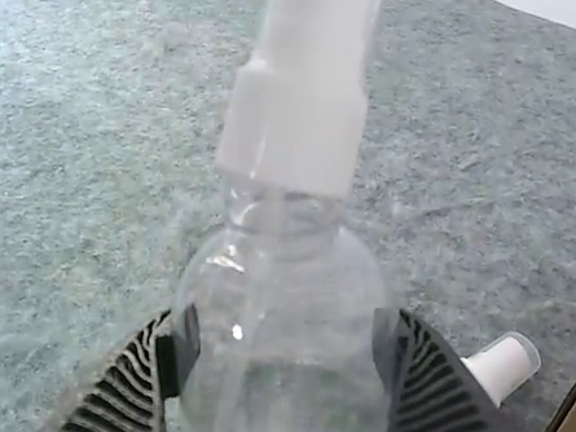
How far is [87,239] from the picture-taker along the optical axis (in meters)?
0.327

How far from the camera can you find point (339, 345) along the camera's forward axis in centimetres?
12.8

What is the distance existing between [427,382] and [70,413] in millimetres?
59

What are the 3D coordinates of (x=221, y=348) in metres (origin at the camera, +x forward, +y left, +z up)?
(0.125, 0.014, -0.028)

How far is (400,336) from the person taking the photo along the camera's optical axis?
12.0cm

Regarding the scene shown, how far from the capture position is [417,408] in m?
0.098

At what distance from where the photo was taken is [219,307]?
124 mm

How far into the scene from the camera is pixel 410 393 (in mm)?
102

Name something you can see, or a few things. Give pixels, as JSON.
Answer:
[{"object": "clear bottle", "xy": [275, 399]}]

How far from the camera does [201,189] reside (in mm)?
348

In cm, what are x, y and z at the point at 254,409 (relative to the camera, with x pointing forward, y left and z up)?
(12.7, 0.7, -4.2)

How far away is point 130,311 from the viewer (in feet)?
0.965

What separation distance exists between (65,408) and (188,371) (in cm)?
3.4

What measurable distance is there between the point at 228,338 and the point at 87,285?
0.203 m
